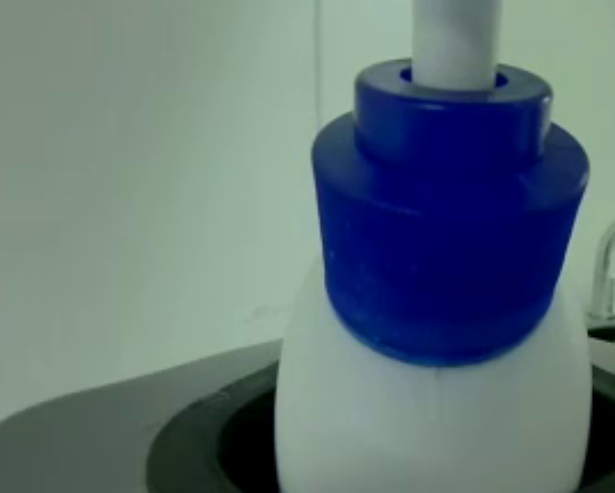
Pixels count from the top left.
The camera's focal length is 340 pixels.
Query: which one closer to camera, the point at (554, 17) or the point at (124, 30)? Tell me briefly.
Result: Should be the point at (124, 30).
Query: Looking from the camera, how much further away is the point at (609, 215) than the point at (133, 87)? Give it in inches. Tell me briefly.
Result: by 23.1 in
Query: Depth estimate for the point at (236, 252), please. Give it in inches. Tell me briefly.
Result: 9.3 in.
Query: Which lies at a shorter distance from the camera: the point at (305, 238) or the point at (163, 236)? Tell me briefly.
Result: Should be the point at (163, 236).
